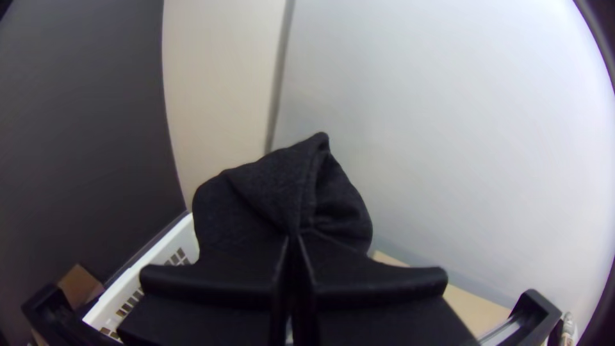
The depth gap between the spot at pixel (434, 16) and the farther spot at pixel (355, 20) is 8.5 cm.
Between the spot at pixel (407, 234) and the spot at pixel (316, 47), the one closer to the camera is the spot at pixel (316, 47).
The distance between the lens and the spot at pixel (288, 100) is 53.9 cm.
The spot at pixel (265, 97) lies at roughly 56.5 cm from the camera.
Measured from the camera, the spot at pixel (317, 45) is 42.5 cm away.
